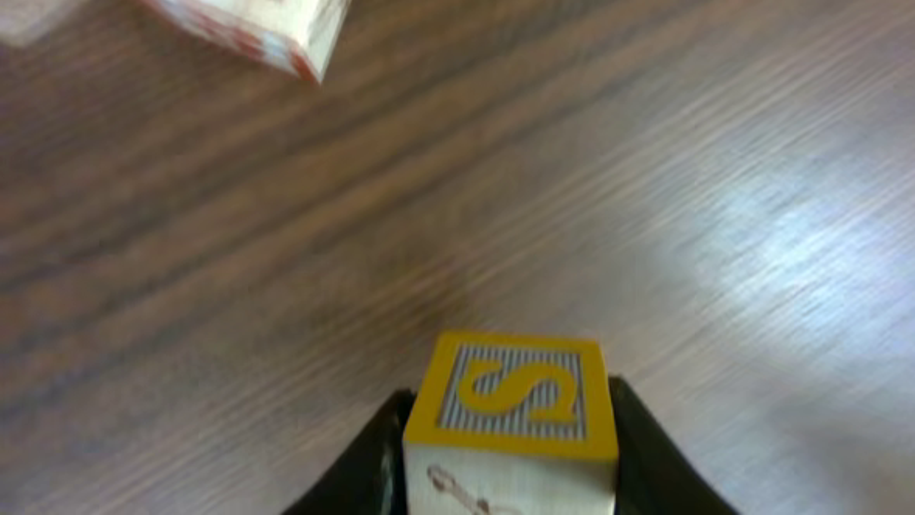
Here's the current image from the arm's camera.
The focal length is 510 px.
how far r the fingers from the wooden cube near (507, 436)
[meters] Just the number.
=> 0.025
